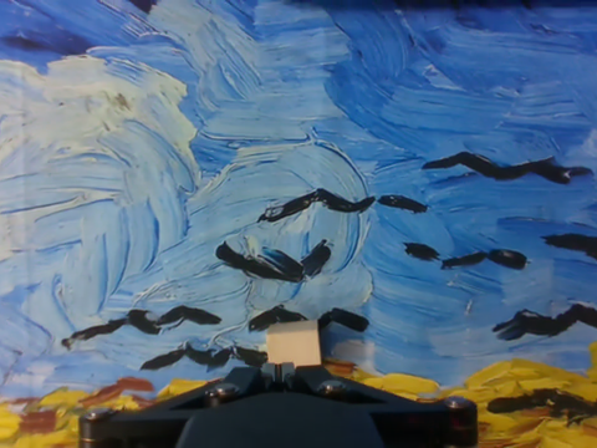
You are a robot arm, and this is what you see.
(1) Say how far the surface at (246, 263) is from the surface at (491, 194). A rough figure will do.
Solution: About 0.15 meters, straight-line.
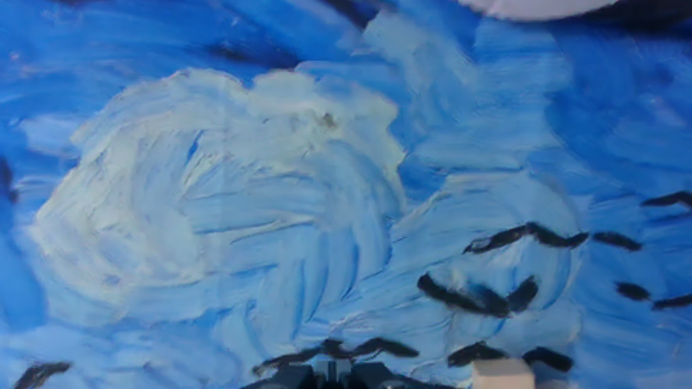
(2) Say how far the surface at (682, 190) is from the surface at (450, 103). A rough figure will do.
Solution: About 0.14 meters, straight-line.
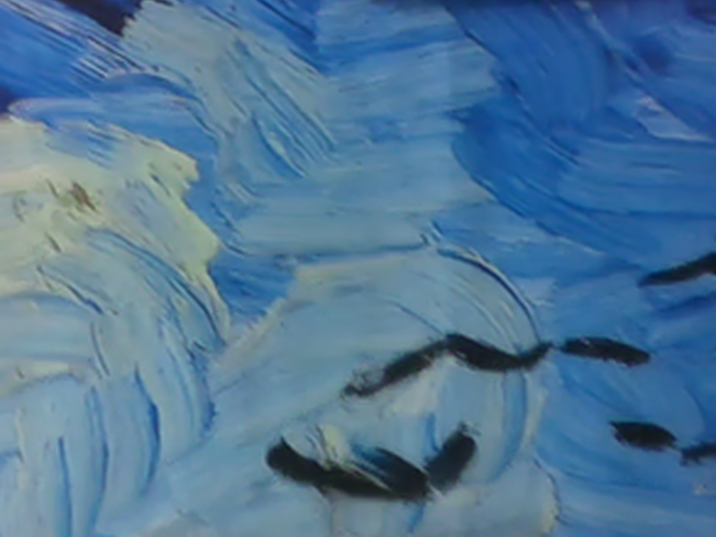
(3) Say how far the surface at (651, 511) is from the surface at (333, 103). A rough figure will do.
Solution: About 0.17 meters, straight-line.
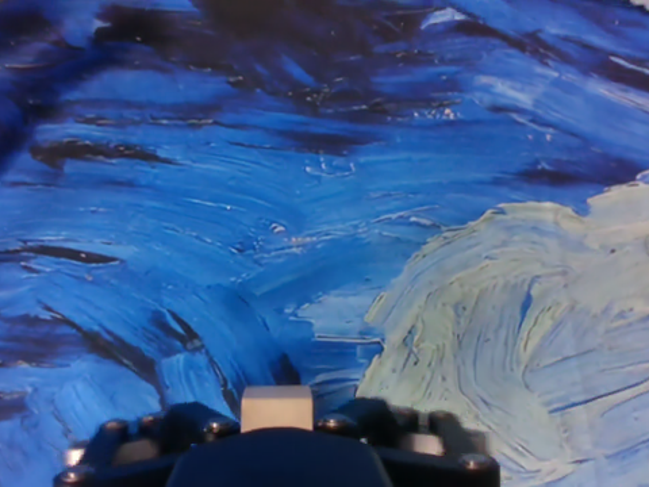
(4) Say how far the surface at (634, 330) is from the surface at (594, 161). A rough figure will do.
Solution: About 0.08 meters, straight-line.
